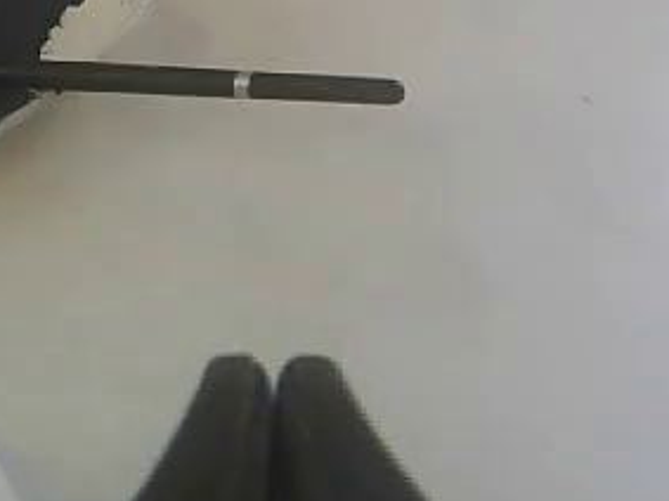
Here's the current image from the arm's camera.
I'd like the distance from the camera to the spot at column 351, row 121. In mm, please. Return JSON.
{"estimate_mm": 445}
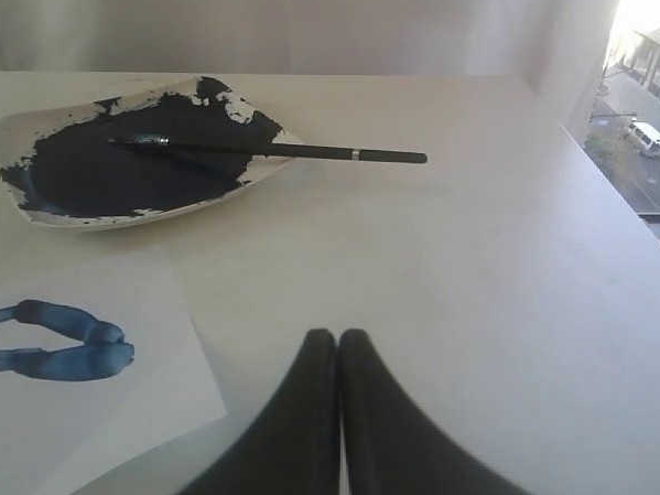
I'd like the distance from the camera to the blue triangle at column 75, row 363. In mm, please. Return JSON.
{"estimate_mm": 325}
